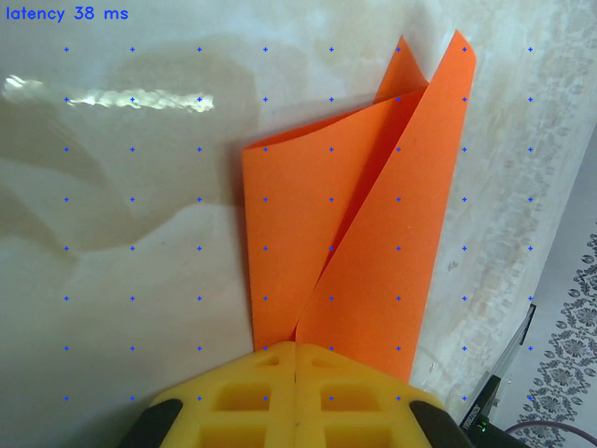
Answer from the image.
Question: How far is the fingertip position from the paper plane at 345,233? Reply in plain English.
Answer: The gap is 3.5 cm.

